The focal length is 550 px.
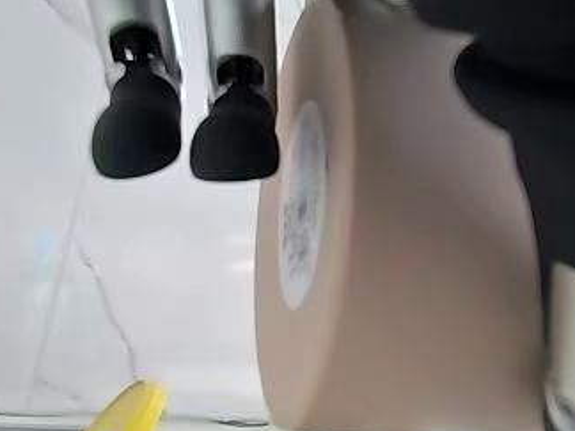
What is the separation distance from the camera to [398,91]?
0.306 feet

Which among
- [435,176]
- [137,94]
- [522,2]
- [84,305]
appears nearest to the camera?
[522,2]

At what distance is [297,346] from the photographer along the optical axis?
110 mm

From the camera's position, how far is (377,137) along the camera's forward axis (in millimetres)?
92

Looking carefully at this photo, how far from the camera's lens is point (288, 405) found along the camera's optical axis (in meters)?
0.112

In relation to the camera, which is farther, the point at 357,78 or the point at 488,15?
the point at 357,78

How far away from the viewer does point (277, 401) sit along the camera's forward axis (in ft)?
0.397

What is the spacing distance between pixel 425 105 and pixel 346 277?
0.032m

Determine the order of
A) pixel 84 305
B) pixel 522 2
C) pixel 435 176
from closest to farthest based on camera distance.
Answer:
pixel 522 2, pixel 435 176, pixel 84 305

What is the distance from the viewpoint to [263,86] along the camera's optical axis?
12.7 centimetres

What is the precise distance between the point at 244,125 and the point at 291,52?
0.027 meters

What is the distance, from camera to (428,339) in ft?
0.301

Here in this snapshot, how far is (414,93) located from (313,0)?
4.7 cm

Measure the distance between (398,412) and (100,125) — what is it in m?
0.084

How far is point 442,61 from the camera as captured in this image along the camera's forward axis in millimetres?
94

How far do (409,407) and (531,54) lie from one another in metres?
0.065

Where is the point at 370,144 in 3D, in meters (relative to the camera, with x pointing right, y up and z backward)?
(0.014, 0.012, -0.092)

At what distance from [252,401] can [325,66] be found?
1156 mm

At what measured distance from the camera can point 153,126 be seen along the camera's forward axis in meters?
0.120

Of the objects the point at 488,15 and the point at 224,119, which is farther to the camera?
the point at 224,119

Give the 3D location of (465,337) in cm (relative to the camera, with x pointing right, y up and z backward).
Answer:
(3.0, -2.0, -9.1)

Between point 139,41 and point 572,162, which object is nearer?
point 572,162

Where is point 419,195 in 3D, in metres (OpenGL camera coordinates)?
(0.022, 0.003, -0.089)
